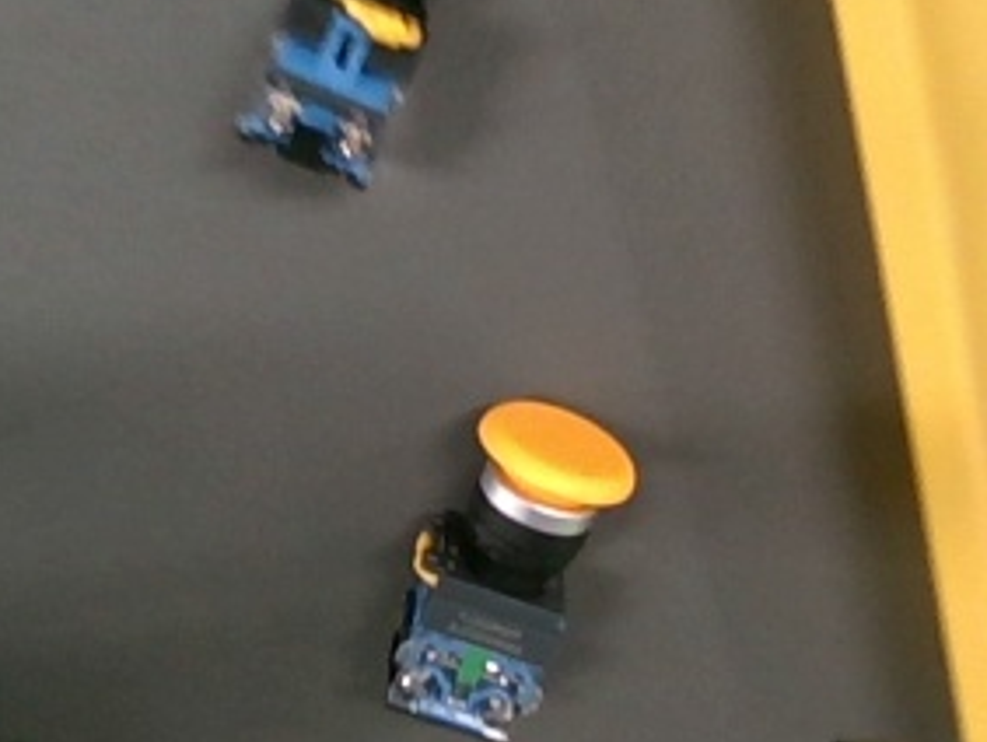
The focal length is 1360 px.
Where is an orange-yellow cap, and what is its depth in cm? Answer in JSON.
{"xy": [551, 456], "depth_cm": 31.5}
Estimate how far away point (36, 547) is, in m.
0.350
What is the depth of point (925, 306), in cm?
29.9
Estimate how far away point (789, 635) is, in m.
0.361
